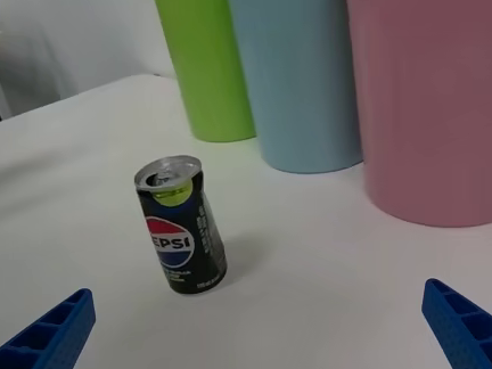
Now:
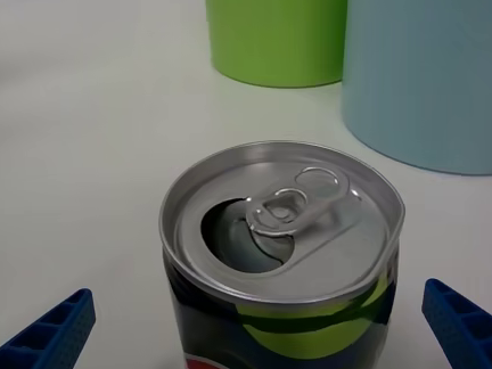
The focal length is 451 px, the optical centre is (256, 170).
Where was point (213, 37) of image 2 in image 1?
[188, 117]
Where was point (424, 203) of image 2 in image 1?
[289, 189]
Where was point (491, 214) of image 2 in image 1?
[321, 190]
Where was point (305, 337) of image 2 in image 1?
[169, 199]
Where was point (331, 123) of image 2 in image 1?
[254, 157]
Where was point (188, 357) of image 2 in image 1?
[147, 220]
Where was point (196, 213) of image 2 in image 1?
[145, 177]
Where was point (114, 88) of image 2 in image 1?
[132, 154]
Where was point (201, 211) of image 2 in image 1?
[146, 176]
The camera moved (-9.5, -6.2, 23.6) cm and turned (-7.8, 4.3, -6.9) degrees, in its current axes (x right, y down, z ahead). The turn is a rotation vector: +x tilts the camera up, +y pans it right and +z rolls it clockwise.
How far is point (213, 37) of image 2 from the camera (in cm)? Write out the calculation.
Same point in image 1: (188, 117)
Lens distortion: small
With the camera's turn undone = (188, 117) rotated by (7.8, -4.3, 6.9) degrees = (162, 42)
Disparity in x = 162 - 213 = -51 px
Pixels from centre = 162 - 256 = -94 px
Depth = (focal length × move right - pixels from centre × move ahead) / disparity = (451 × (-9.5) - (-94) × 23.6) / (-51) = (-4284.5 - (-2218.4)) / (-51) = -2066.1 / (-51) = 40.5 cm
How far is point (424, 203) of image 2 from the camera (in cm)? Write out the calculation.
Same point in image 1: (289, 189)
Lens distortion: small
With the camera's turn undone = (289, 189) rotated by (7.8, -4.3, 6.9) degrees = (256, 129)
Disparity in x = 256 - 424 = -168 px
Pixels from centre = 256 - 256 = 0 px
Depth = (focal length × move right - pixels from centre × move ahead) / disparity = (451 × (-9.5) - 0 × 23.6) / (-168) = (-4284.5 - 0) / (-168) = -4284.5 / (-168) = 25.5 cm
